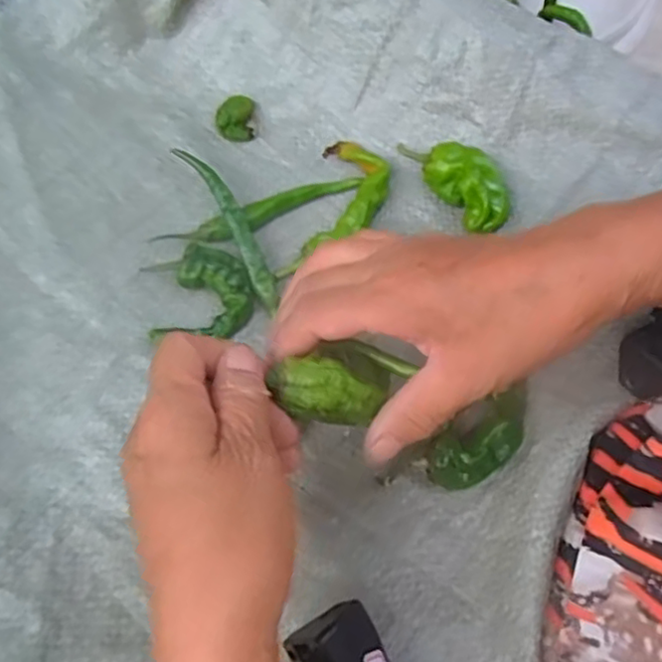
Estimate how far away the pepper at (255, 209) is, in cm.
41.8
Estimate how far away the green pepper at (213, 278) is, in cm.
38.5
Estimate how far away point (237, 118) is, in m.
0.44
